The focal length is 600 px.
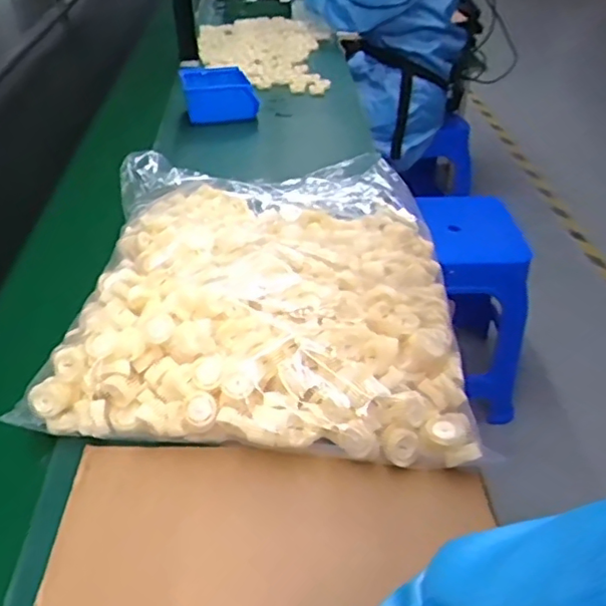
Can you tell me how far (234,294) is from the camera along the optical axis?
624 mm

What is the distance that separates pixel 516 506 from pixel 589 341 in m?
0.571

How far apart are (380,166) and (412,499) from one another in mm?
509

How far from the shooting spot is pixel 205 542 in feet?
1.608

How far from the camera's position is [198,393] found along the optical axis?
0.524m

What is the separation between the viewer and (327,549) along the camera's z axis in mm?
503

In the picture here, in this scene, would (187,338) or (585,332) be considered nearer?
(187,338)

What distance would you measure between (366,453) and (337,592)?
113mm

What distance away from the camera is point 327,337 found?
581 millimetres

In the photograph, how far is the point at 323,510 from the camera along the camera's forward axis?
1.678ft

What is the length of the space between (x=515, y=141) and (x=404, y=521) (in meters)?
2.360

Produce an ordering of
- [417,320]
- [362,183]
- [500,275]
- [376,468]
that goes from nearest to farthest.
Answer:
[376,468] → [417,320] → [362,183] → [500,275]

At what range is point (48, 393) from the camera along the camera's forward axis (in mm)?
561

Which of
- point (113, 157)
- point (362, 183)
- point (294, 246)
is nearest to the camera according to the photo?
point (294, 246)

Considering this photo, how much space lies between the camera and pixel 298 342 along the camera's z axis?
54.4 centimetres

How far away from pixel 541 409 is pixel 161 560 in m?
1.383

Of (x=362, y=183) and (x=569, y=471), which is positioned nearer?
(x=362, y=183)

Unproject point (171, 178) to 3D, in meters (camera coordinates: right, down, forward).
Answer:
(-0.193, -0.182, 0.874)

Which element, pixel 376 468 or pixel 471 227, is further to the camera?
pixel 471 227

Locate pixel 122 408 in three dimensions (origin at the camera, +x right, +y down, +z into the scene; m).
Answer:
(-0.168, 0.099, 0.558)

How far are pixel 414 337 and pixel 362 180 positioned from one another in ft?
1.160

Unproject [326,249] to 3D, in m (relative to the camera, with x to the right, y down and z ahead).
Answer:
(0.028, -0.063, 0.708)

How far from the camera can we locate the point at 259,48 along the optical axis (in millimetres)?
1437
